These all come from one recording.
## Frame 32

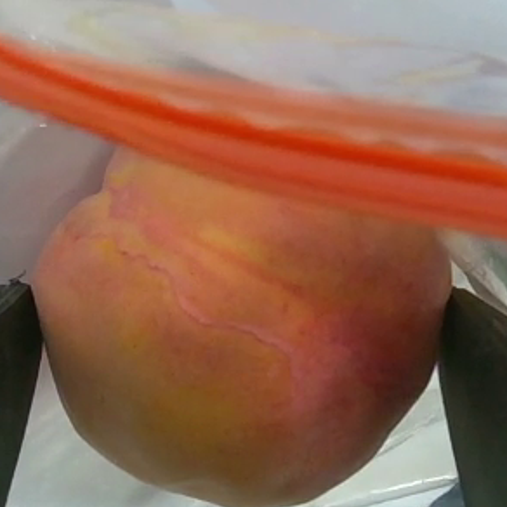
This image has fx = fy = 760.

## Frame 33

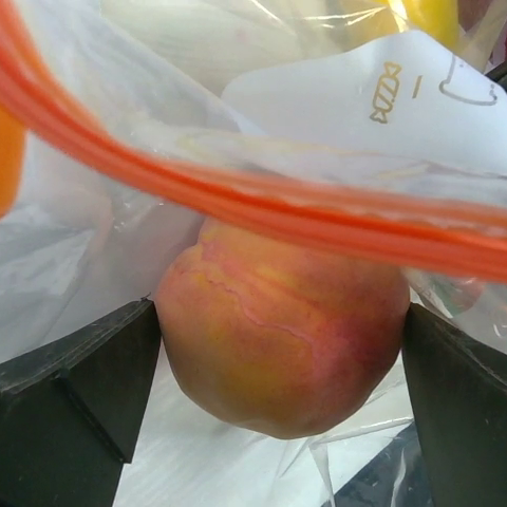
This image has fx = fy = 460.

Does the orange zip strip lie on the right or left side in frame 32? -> Right.
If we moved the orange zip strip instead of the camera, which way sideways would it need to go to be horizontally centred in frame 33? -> Left.
